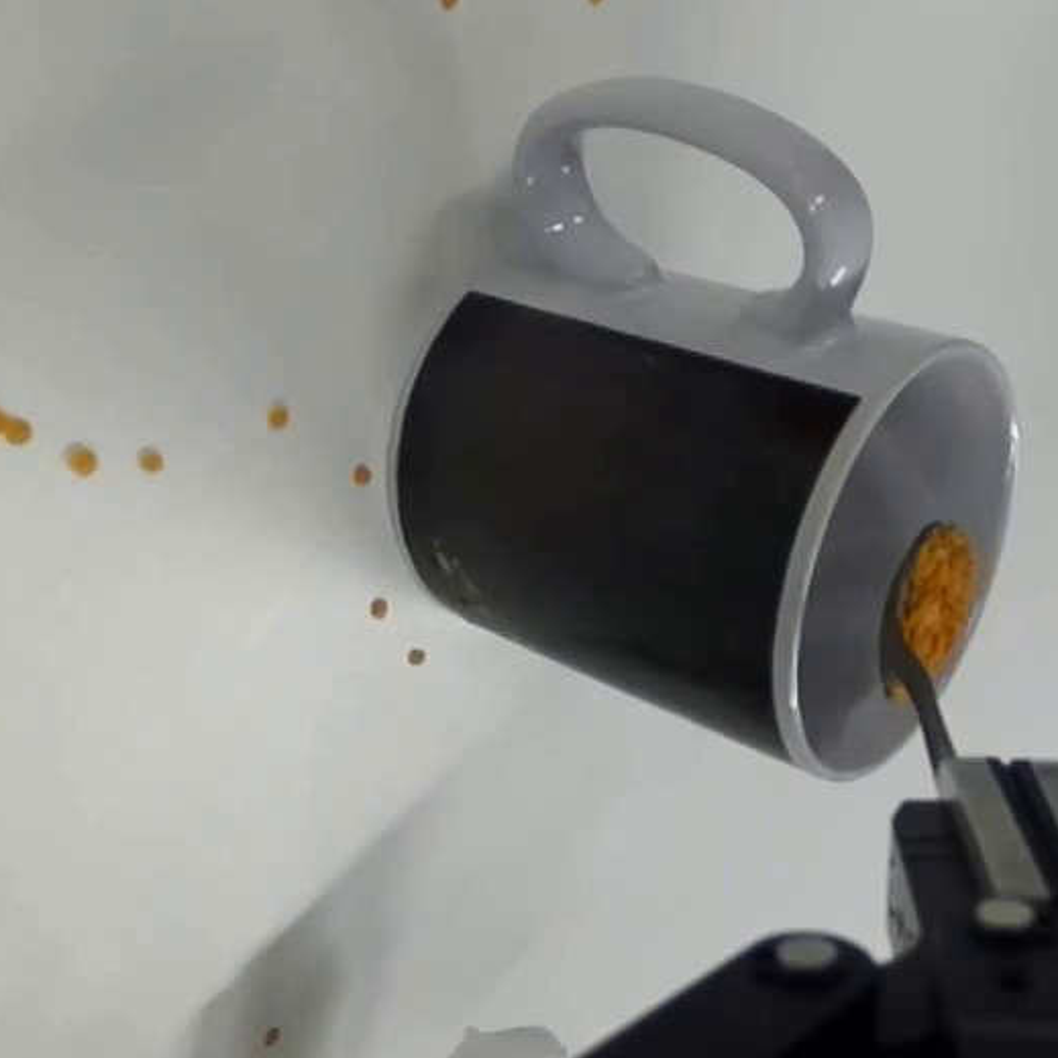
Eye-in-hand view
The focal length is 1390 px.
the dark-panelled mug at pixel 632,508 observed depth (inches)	9.7
